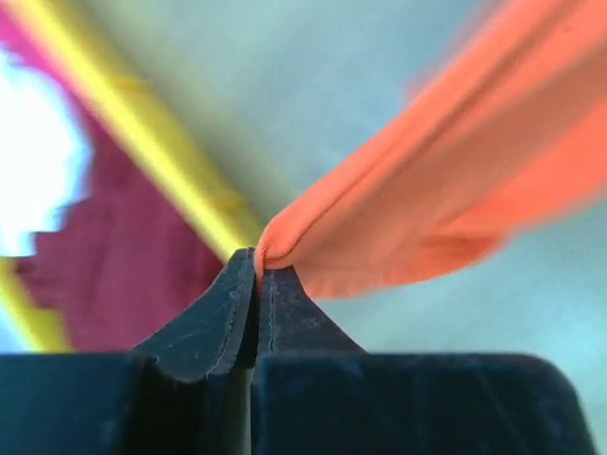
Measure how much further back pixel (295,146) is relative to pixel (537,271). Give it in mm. That's about 53 millimeters.
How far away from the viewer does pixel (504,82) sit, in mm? Roughly 251 millimeters.
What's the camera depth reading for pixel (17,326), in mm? The camera is 443 millimeters from pixel (17,326).
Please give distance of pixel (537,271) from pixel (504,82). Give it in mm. roughly 116 millimeters
